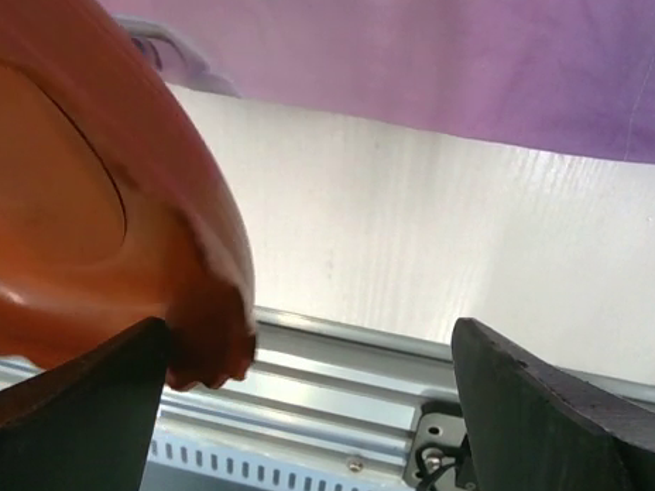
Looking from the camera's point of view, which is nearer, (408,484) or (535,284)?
(535,284)

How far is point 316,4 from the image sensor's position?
21.5cm

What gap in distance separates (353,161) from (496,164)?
0.203ft

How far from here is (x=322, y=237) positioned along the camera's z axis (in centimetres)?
27.4

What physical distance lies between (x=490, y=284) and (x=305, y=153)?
4.32 inches

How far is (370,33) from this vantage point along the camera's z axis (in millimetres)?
217

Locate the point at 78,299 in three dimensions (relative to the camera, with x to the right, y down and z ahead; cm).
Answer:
(-7.0, 1.5, 15.4)

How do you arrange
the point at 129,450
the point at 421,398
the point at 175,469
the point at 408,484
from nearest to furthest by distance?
the point at 129,450 < the point at 421,398 < the point at 408,484 < the point at 175,469

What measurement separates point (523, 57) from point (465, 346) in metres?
0.127

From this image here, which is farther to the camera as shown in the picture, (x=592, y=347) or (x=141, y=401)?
(x=592, y=347)

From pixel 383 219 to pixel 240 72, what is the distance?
92 millimetres

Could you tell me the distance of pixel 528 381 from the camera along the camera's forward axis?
0.099 m

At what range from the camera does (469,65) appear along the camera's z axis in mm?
216

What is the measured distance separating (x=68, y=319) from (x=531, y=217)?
19.2 centimetres

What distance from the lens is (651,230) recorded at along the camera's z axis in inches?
9.49

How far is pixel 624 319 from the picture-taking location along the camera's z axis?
266 mm

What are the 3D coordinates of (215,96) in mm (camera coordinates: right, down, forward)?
(-50, -66, 245)

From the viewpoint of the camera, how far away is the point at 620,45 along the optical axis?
7.95 inches

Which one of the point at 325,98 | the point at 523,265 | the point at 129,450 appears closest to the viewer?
the point at 129,450

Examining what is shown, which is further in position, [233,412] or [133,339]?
[233,412]

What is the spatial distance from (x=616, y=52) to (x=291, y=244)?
16.2cm

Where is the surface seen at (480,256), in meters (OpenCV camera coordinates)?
(0.073, 0.005, 0.263)

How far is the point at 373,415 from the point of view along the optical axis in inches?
13.01
